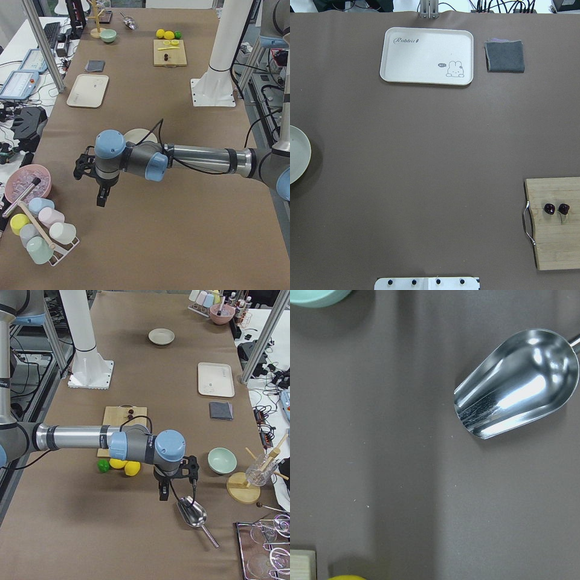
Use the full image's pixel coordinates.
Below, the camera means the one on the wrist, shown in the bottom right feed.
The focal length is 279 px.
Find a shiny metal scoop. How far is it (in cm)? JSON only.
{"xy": [519, 384], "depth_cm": 32.2}
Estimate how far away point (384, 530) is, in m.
0.363
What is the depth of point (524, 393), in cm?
32.3
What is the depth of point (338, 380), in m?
0.365
